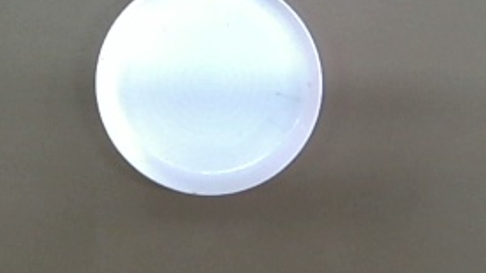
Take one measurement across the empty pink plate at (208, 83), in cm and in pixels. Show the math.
True span ≈ 18.7 cm
Edges: (95, 84), (323, 84)
Apparent span = 323 - 95 = 228 px
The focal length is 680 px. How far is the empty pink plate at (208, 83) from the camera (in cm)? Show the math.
Distance = focal length × true span / apparent span = 680 × 18.7 / 228 = 55.8 cm
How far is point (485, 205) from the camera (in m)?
0.601
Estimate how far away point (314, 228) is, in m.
0.602
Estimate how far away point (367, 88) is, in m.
0.579
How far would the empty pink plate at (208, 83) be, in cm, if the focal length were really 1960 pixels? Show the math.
Distance = focal length × true span / apparent span = 1960 × 18.7 / 228 = 160.8 cm
